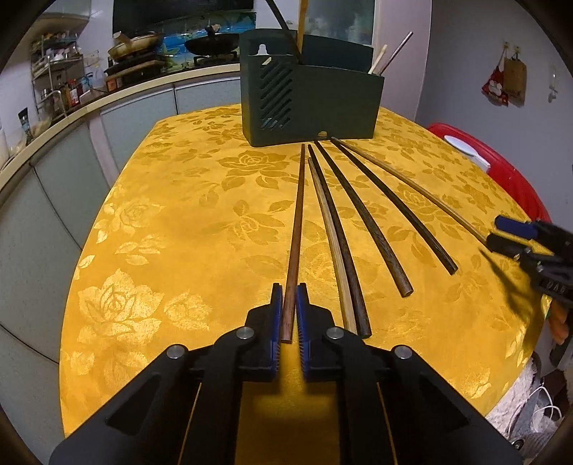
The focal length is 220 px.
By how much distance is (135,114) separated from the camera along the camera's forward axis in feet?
2.19

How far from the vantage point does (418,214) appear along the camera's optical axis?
0.19 meters

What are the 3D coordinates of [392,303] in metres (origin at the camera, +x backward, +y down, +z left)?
(-0.126, 0.042, -0.068)

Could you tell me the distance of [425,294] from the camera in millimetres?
130

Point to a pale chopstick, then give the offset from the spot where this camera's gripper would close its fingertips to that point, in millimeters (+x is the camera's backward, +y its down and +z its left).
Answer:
[328,229], offset (-37, -41, -33)

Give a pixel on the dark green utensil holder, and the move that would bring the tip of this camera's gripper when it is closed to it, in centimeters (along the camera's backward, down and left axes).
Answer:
[312, 97], offset (-11.5, -21.9, -3.4)

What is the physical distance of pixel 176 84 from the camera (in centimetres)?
66.3

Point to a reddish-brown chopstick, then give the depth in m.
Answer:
[295,233], 0.168 m

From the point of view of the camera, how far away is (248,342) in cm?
7.4

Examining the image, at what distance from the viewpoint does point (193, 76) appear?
0.66 metres

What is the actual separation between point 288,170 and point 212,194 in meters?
0.09

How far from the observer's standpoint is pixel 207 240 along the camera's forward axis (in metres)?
0.16

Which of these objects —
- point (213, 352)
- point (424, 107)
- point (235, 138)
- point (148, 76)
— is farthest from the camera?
point (424, 107)

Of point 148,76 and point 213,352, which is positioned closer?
point 213,352

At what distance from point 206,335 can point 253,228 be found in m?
0.09

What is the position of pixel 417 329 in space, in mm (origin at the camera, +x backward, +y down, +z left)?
(-112, 58, -82)

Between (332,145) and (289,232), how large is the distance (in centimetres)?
18.8

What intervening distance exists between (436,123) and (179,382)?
3.244ft

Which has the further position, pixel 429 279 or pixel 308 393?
pixel 429 279

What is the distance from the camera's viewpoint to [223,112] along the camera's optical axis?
16.49 inches

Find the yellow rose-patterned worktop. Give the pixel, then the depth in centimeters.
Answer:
[186,200], 19.3 centimeters
